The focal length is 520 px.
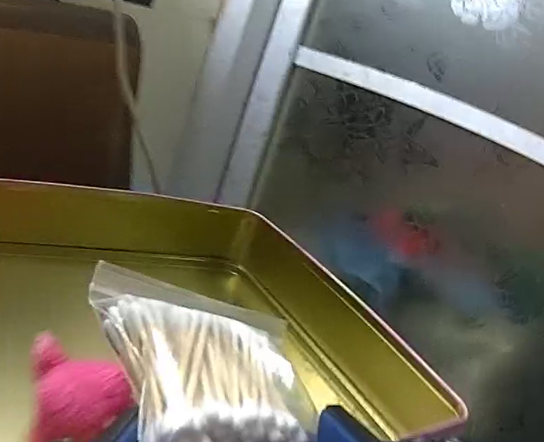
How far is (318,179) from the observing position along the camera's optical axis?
0.594 meters

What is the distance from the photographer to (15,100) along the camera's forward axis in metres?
0.410

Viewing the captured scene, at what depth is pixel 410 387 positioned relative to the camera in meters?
0.318

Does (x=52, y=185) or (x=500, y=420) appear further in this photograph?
(x=500, y=420)

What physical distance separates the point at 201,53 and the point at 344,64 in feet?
0.563

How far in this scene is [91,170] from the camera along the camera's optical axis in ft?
1.674

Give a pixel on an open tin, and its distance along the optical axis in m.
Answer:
[340, 308], 0.393 m

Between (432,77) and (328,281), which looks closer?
(328,281)

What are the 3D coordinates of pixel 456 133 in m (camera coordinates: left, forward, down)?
(-0.184, 0.495, -0.091)

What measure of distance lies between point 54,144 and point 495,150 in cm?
42.1

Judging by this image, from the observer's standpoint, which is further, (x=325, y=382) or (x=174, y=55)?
(x=174, y=55)

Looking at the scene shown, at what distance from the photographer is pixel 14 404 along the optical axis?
25.2 centimetres

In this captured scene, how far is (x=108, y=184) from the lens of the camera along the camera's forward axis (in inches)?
21.11

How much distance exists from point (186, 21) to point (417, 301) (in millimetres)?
403

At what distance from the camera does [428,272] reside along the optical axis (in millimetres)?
520

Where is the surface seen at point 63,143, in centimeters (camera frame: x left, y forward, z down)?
(19.7, 47.0, -7.9)

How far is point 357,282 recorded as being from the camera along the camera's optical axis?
571 millimetres

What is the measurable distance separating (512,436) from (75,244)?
467mm
